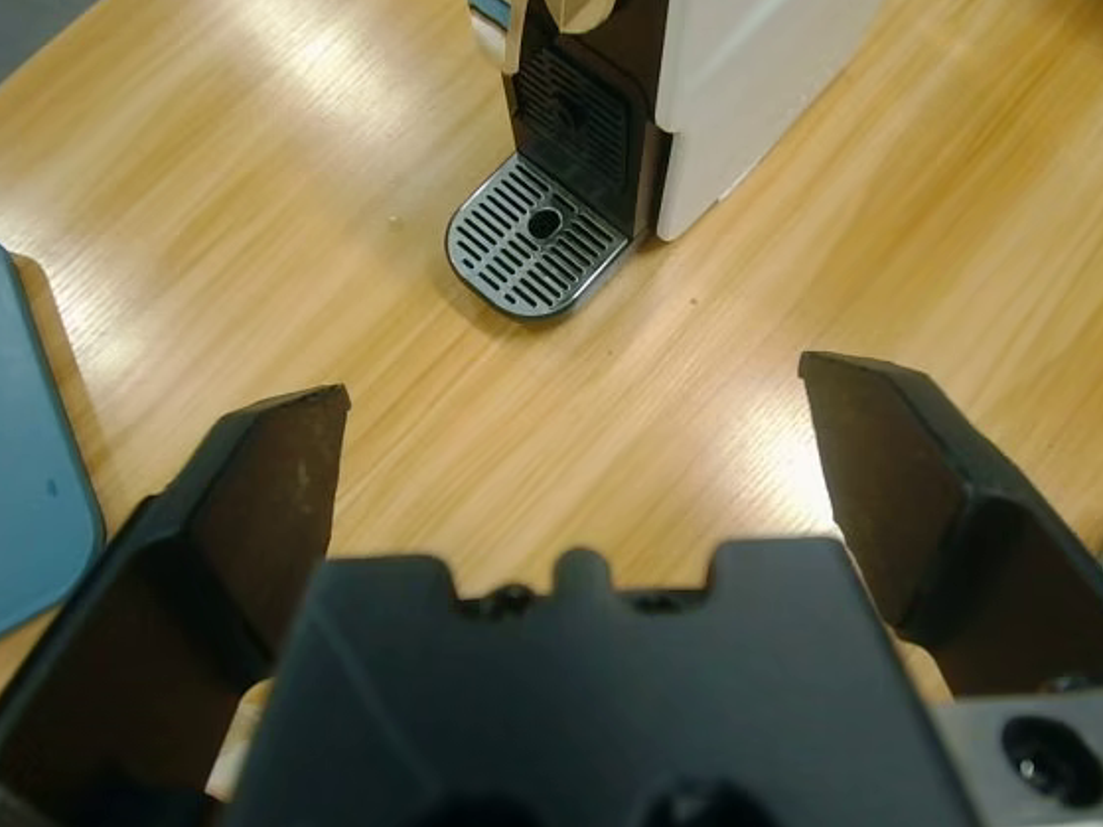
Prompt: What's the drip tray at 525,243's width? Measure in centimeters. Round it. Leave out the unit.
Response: 8

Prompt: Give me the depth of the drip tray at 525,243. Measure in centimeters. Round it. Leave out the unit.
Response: 31

